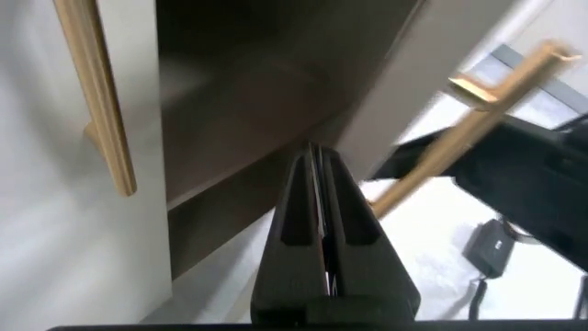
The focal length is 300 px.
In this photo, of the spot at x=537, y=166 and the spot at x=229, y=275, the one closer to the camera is the spot at x=537, y=166.
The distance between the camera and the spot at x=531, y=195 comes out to 16.0 centimeters.
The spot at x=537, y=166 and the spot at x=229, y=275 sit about 67.3 centimeters from each other.
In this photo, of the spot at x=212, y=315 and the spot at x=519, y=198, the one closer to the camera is the spot at x=519, y=198.
